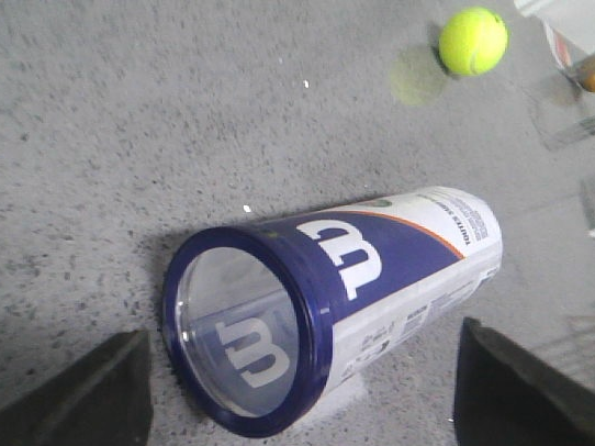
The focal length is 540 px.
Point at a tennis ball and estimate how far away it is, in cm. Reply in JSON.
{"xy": [474, 35], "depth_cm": 52.2}
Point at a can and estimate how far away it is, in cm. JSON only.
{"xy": [265, 326], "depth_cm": 25.0}
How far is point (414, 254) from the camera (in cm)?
24.0
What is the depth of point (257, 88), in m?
0.319
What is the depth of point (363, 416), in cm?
29.3
